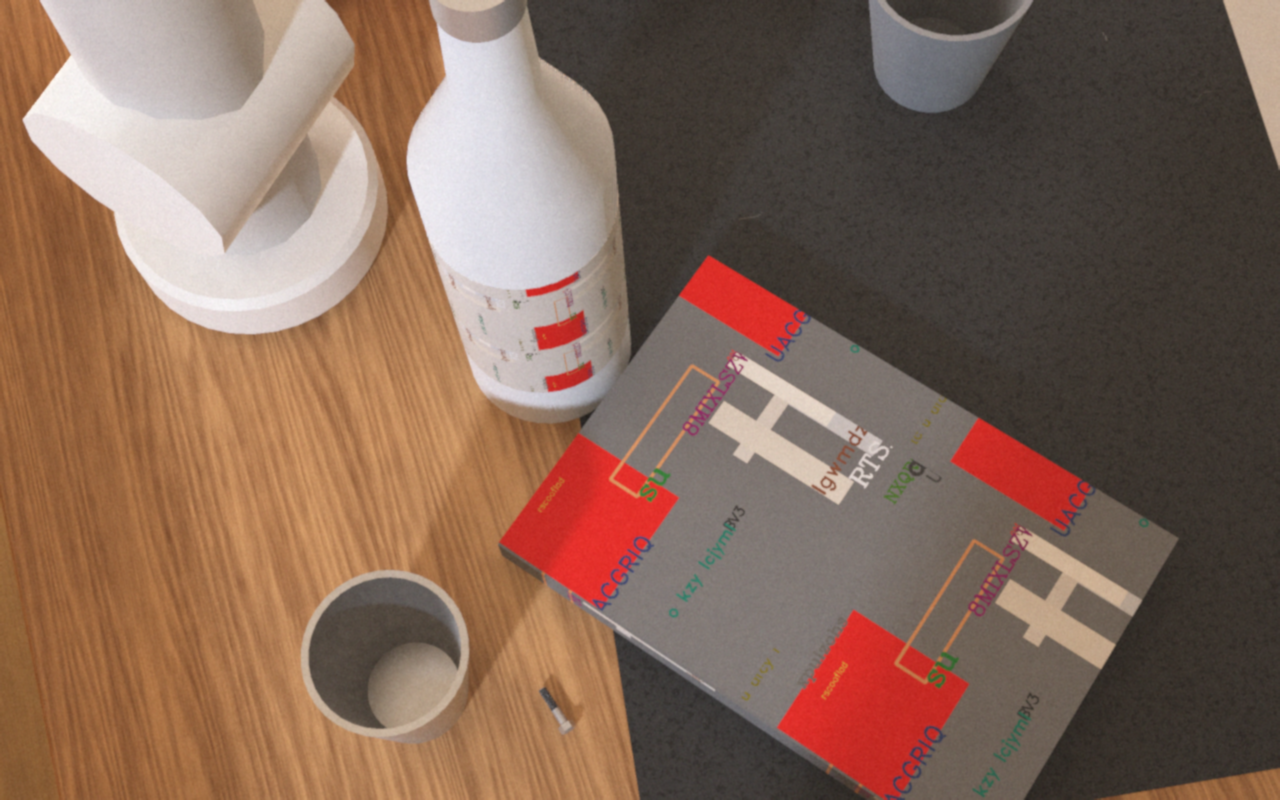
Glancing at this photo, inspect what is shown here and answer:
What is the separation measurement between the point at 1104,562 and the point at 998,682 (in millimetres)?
71

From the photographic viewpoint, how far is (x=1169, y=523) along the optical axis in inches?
29.73

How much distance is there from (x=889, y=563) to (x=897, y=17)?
0.24 meters

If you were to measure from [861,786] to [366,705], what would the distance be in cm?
21.3

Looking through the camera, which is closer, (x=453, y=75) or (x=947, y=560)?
(x=453, y=75)

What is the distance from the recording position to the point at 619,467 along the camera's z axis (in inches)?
29.57

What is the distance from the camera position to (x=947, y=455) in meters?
0.75

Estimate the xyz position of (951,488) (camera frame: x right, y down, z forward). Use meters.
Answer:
(0.137, 0.039, 0.743)

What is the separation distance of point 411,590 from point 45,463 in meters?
0.21

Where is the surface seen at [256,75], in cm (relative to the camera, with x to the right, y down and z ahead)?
(-15.2, -12.9, 67.3)

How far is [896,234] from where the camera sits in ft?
2.65

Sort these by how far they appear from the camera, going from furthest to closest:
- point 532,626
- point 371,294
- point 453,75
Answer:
point 371,294, point 532,626, point 453,75

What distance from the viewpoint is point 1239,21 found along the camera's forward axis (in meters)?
1.67

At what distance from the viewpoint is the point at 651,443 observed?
755 mm

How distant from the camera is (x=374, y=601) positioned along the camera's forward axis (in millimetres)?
694

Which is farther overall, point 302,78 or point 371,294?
point 371,294

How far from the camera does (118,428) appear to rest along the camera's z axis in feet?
2.58

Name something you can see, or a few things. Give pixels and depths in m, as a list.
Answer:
- bottle (522,216): 0.596 m
- bolt (557,712): 0.729 m
